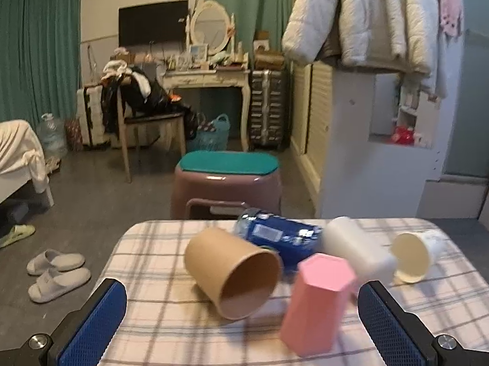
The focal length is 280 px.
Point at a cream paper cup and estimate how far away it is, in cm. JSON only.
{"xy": [417, 257], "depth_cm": 32.1}
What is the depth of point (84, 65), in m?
2.50
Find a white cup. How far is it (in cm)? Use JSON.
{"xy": [358, 250], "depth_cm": 31.5}
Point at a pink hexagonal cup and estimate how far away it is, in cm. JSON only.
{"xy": [316, 308], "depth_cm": 22.9}
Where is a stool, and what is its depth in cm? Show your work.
Position in the image: (227, 182)
Edge pixels: (173, 185), (280, 179)
Size in the image = sqrt((280 - 173)**2 + (185 - 179)**2) = 107 px
Actual size ~ 32.1 cm
Depth = focal length * actual size / size in the image = 280 * 32.1 / 107 = 84.0 cm
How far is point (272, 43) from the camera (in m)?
2.37
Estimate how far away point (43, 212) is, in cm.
147.1
